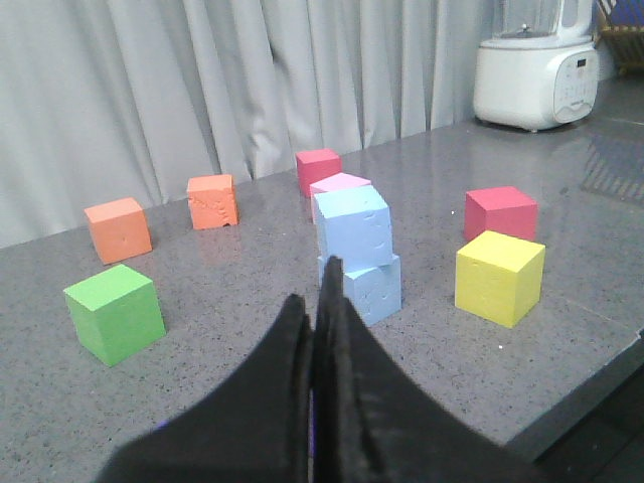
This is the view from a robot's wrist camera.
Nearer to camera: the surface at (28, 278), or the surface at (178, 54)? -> the surface at (28, 278)
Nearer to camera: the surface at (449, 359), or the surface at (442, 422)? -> the surface at (442, 422)
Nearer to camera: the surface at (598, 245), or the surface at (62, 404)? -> the surface at (62, 404)
